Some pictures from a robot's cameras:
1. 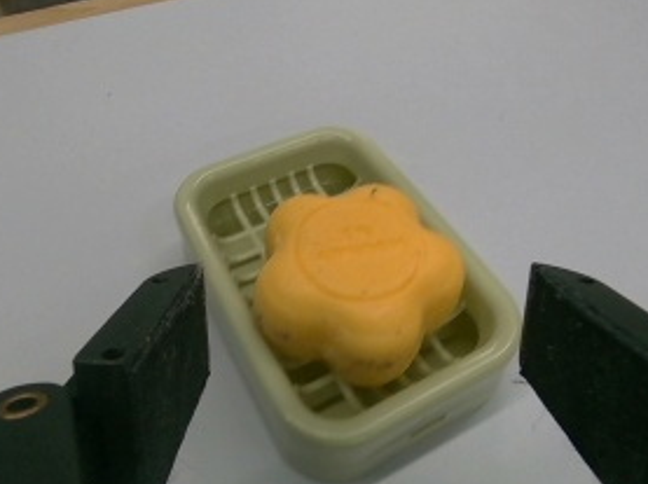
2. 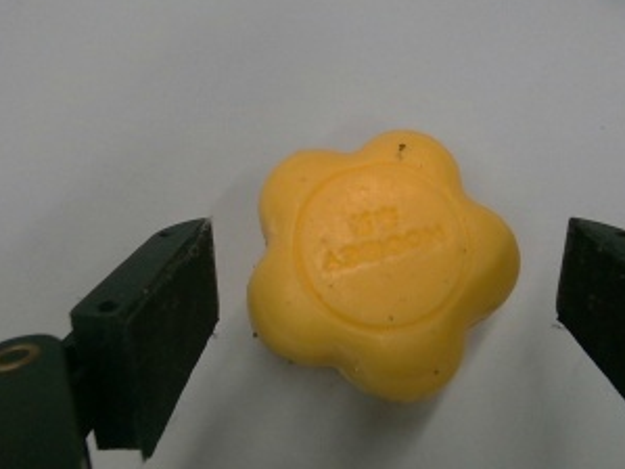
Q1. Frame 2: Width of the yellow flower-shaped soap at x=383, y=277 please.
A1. ~5.9 centimeters

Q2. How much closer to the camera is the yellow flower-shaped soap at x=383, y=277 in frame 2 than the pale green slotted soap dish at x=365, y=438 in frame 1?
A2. 4.2 centimeters

